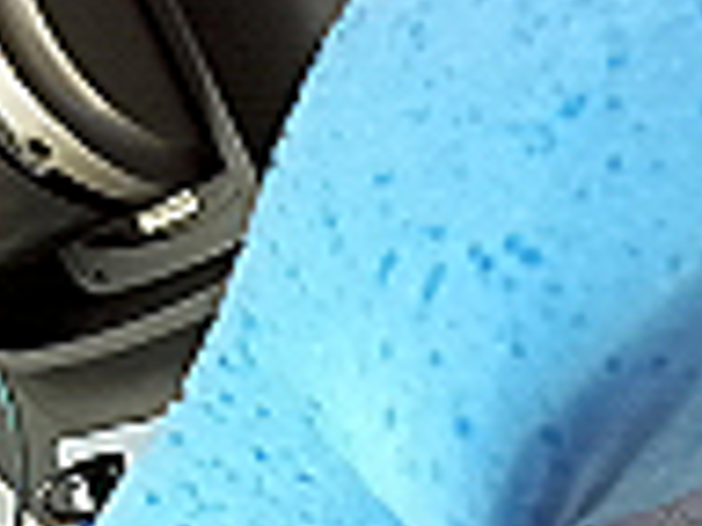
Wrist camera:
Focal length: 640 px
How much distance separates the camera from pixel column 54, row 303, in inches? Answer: 14.1 in.
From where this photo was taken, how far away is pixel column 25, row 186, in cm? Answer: 21.5 cm.
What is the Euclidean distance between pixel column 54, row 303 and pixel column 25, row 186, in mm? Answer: 162 mm.
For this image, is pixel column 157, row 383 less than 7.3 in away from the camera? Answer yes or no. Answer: No.
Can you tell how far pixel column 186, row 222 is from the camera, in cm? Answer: 33.5 cm.
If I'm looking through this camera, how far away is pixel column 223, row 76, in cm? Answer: 23.1 cm.
